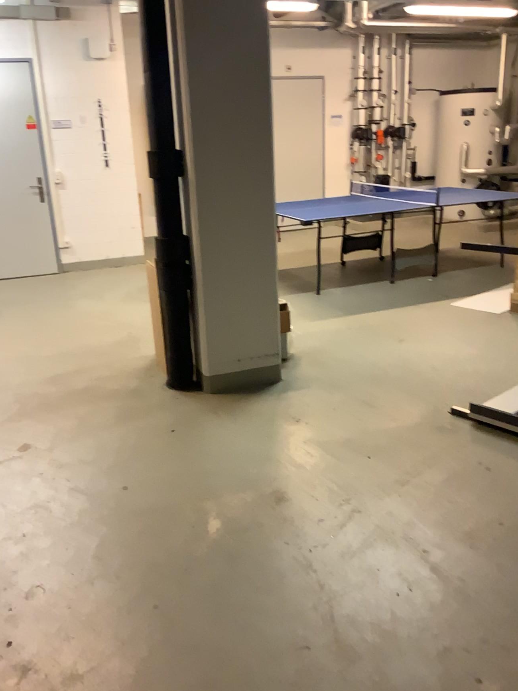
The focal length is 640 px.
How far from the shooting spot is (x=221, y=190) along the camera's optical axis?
141 inches

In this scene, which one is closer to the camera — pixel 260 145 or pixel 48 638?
pixel 48 638

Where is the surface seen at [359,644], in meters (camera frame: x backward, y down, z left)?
(-1.96, 0.92, -0.31)

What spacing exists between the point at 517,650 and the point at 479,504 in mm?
800

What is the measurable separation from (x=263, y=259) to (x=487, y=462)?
5.51 ft

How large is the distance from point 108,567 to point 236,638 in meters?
0.61

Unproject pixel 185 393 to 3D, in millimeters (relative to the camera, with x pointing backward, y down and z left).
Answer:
(-3897, 293, 447)

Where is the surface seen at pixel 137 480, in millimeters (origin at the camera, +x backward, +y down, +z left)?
(-2944, 622, 558)

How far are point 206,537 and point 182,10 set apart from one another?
257cm

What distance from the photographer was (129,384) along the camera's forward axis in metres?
4.06

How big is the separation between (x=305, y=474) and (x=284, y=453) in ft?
0.74

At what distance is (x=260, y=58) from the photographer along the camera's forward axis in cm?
341

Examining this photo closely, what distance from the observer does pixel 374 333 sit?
498cm

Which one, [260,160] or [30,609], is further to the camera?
[260,160]

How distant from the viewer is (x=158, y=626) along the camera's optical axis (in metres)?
2.06

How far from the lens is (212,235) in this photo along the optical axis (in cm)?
365

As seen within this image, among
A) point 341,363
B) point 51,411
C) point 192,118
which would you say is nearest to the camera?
point 192,118

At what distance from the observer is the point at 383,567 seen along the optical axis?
2.31 meters

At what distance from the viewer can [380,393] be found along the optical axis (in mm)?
3812

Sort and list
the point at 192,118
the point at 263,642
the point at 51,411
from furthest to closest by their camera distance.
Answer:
the point at 51,411 > the point at 192,118 > the point at 263,642

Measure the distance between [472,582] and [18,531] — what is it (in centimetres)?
177

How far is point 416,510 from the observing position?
2.64 metres

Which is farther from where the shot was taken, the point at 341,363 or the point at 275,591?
the point at 341,363
